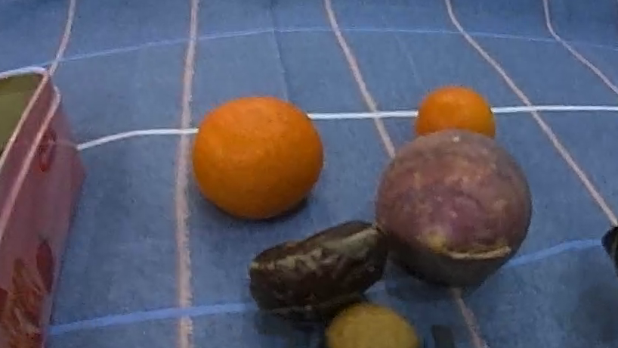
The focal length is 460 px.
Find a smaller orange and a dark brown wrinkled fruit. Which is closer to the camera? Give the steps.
Smaller orange: pixel (455, 113), depth ≈ 18.0 cm
Dark brown wrinkled fruit: pixel (316, 271), depth ≈ 11.7 cm
Comparison: 11.7 < 18.0
Closer to the camera: dark brown wrinkled fruit
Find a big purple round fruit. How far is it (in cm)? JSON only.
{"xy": [451, 206], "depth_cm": 12.7}
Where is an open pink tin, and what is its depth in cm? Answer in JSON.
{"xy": [7, 297], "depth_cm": 9.7}
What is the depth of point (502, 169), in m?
0.132
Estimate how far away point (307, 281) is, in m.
0.117
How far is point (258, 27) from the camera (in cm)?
25.8
